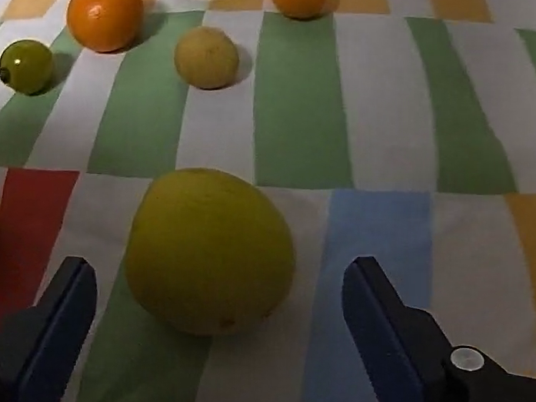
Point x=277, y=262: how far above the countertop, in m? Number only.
0.03
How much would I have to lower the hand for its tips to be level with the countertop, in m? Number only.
0.03
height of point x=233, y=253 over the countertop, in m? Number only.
0.04
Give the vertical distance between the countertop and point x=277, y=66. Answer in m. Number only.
0.00
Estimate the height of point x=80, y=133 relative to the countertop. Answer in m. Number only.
0.00
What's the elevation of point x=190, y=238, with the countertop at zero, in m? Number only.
0.04
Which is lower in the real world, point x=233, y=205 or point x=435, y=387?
point x=233, y=205
